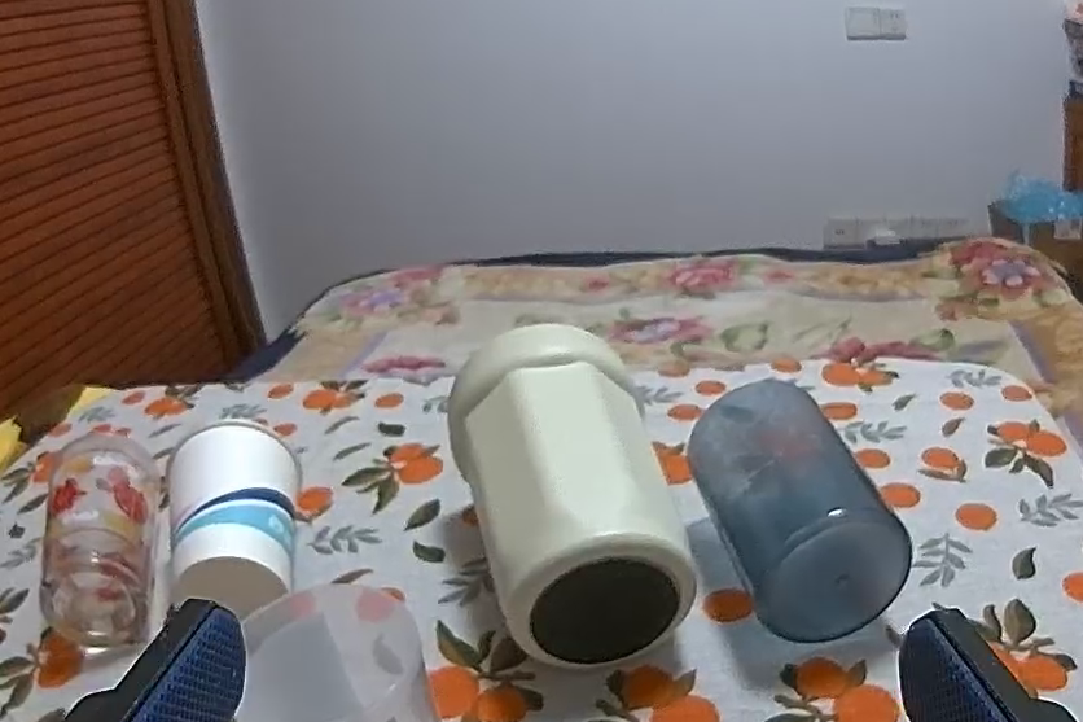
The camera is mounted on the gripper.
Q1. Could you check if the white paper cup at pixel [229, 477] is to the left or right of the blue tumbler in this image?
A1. Left.

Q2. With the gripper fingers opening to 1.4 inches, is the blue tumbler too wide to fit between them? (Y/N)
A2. Y.

